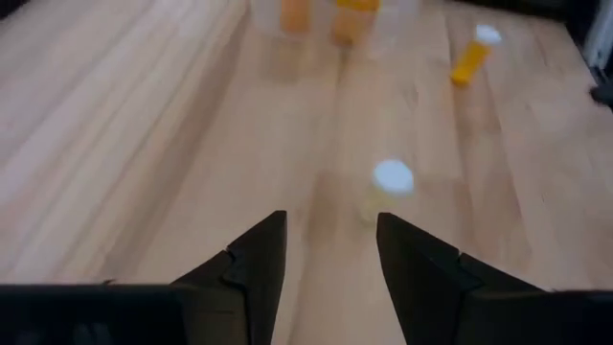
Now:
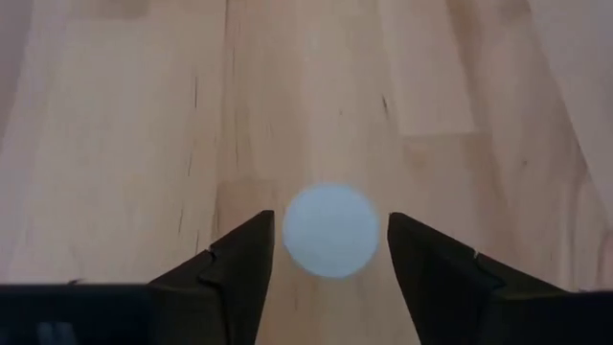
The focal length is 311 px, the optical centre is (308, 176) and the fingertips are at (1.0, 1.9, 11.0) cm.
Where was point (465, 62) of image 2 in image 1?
[460, 144]
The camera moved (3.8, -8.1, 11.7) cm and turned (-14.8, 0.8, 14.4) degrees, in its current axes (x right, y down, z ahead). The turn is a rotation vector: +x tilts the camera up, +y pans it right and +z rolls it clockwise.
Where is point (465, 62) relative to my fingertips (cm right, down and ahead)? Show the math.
In image 1: (460, 144)
Lens distortion: small
With the camera's turn undone = (460, 144) rotated by (14.8, -0.8, -14.4) degrees = (442, 20)
Disparity in y = 20 - 62 = -42 px
Pixels from centre = 20 - 176 = -156 px
Depth = (focal length · move down - pixels from centre · move ahead) / disparity = (311 · (-8.1) - (-156) · 11.7) / (-42) = (-2519.1 - (-1825.2)) / (-42) = -693.9 / (-42) = 16.5 cm
Right of the camera ≈ 8.5 cm
Down from the camera ≈ -6.1 cm
Offset = (right, down, depth) - fingertips = (8.5, -6.1, 16.5) - (1.0, 1.9, 11.0) = (7.5, -8.0, 5.5) cm
If I closed now, would that point be between the fingertips? no
